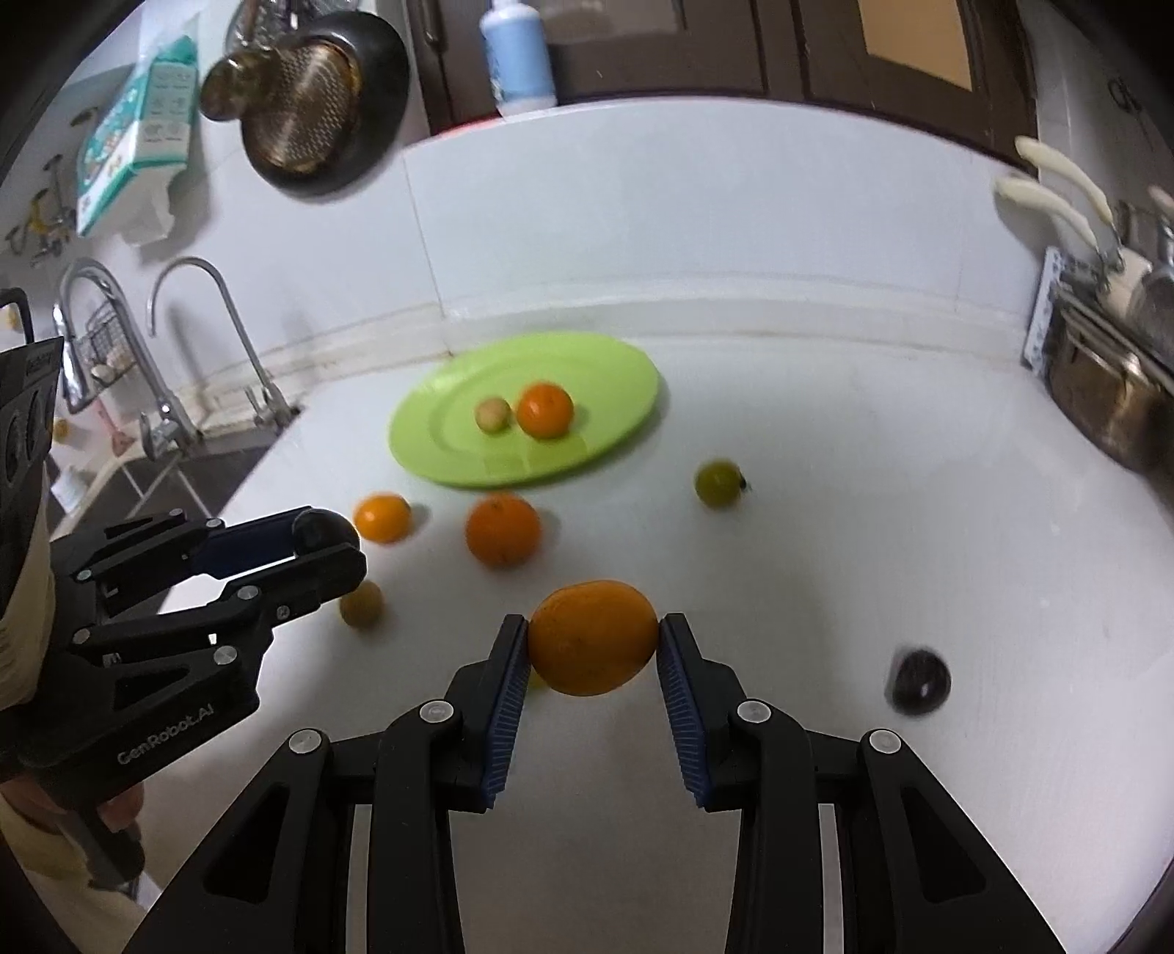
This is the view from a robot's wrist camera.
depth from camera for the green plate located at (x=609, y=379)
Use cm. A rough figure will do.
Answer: 36 centimetres
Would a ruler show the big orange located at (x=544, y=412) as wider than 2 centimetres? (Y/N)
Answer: Y
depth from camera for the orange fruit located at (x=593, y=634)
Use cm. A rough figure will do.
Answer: 10 centimetres
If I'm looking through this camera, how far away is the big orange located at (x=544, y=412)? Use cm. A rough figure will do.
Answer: 30 centimetres
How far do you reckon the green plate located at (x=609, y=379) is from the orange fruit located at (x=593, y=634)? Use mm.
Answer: 290 millimetres
